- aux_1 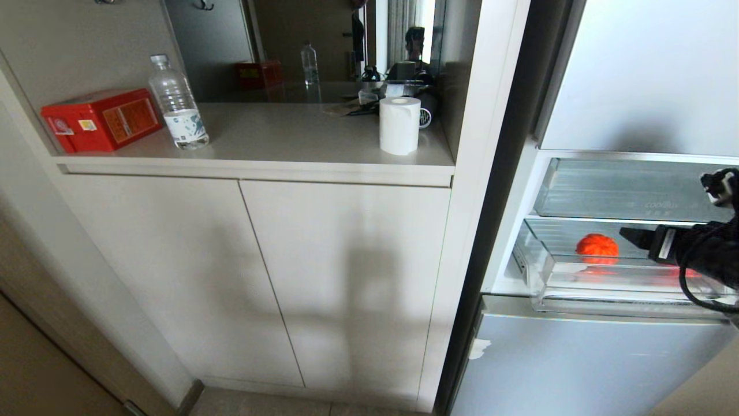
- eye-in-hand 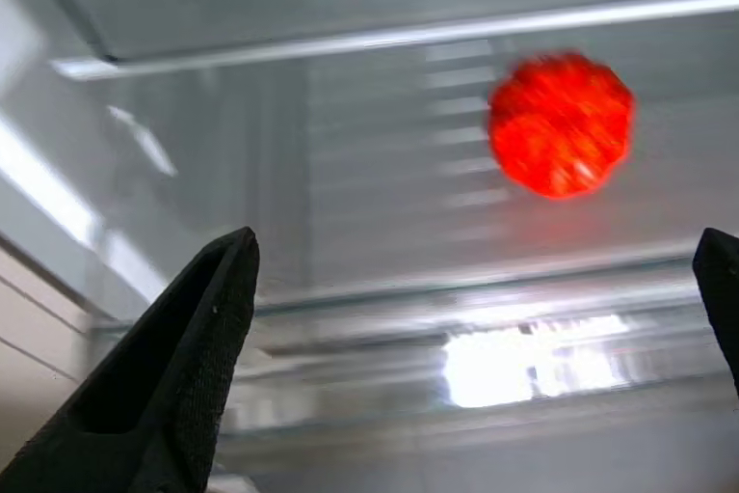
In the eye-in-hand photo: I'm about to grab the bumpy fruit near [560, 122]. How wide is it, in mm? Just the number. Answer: 84
